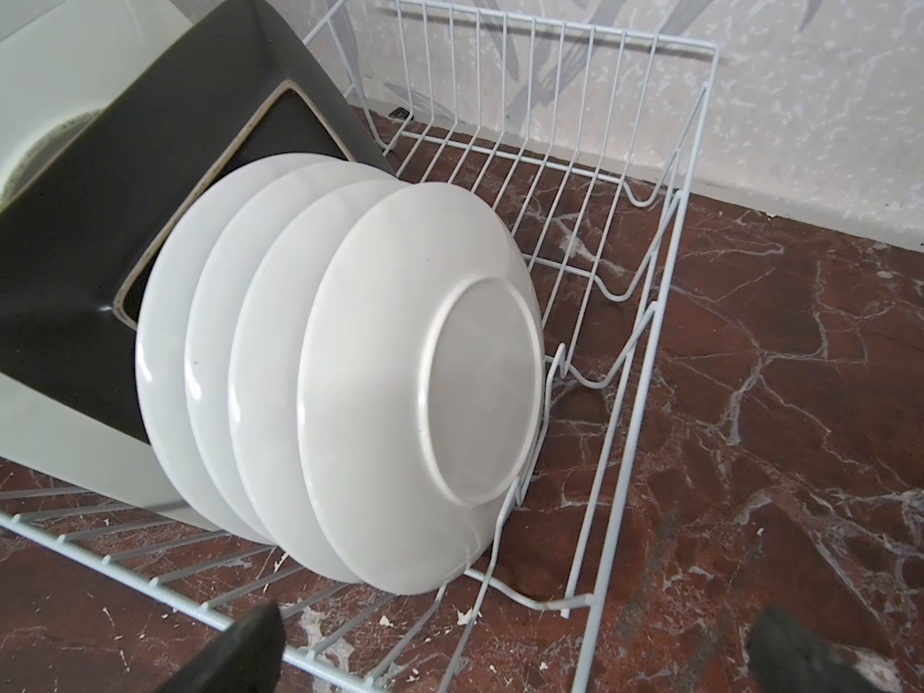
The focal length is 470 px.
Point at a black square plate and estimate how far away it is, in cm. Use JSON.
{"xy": [73, 260], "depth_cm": 17.6}
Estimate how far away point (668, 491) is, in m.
0.324
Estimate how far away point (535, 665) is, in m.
0.278
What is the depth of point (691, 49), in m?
0.407
